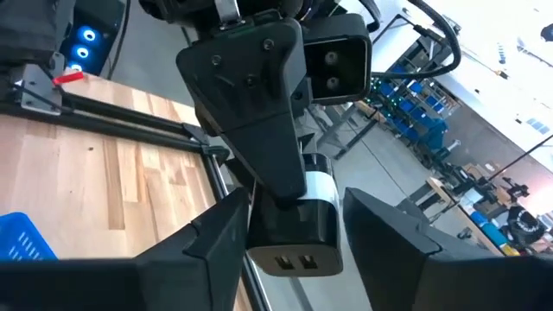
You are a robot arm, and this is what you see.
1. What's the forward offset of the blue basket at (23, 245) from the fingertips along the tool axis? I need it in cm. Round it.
About 15 cm
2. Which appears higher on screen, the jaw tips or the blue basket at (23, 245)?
The jaw tips
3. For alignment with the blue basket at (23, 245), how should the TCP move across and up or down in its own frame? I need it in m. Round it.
Left 0.28 m; down 0.14 m
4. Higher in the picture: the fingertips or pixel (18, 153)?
Pixel (18, 153)
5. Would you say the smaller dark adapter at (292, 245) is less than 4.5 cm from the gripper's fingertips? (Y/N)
Y
